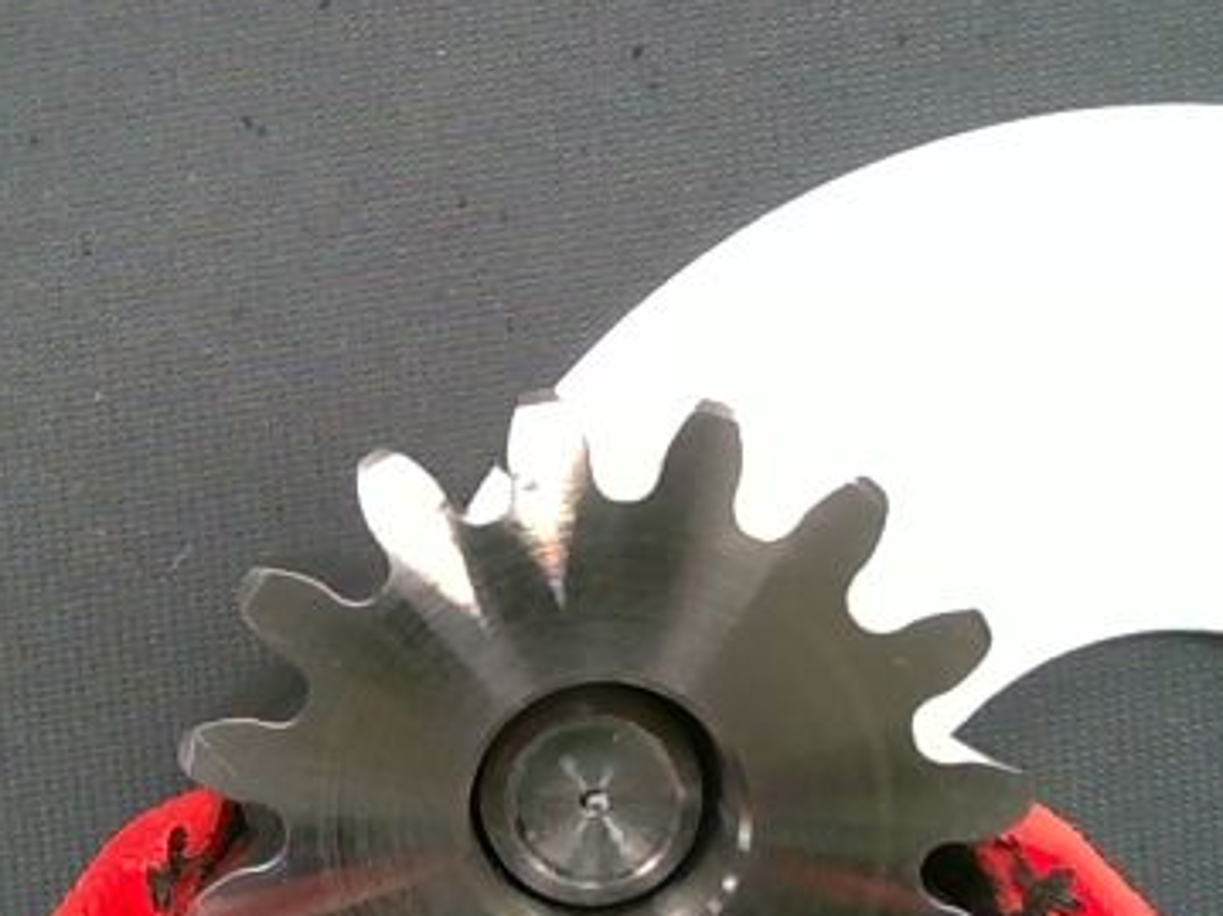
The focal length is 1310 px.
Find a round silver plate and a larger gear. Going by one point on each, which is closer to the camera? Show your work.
Round silver plate: at (1132, 369), depth ≈ 10.7 cm
Larger gear: at (601, 832), depth ≈ 7.7 cm
Comparison: 7.7 < 10.7
Closer to the camera: larger gear
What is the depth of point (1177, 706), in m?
0.11
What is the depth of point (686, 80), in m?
0.11
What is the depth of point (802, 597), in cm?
7.6
